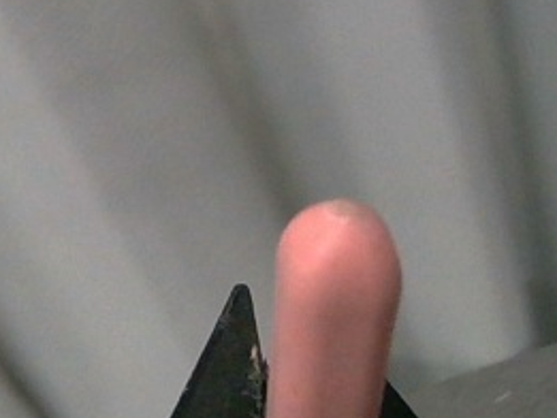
<question>What's the distance from my viewpoint to the point at column 135, row 284?</question>
<answer>approx. 0.413 meters</answer>
<question>Let me know the depth of the point at column 474, row 9.</question>
<answer>approx. 0.404 meters</answer>
<question>Let me know the depth of the point at column 551, row 201.</question>
<answer>approx. 0.501 meters</answer>
<question>Depth reading at the point at column 3, row 357?</question>
<answer>approx. 0.467 meters</answer>
<question>Is the point at column 417, row 352 farther from the camera than the point at column 331, row 152? Return a boolean.</question>
<answer>true</answer>
